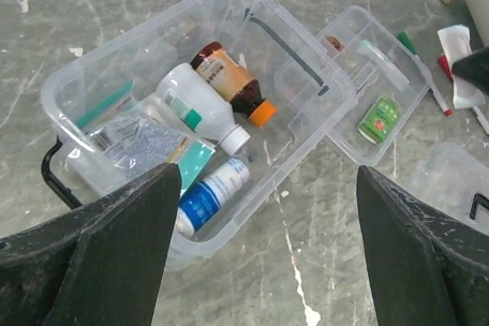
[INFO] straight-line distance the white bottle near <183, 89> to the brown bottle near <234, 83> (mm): 53
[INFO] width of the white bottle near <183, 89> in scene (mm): 43
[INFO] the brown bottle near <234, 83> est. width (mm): 39
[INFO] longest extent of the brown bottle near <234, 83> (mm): 100
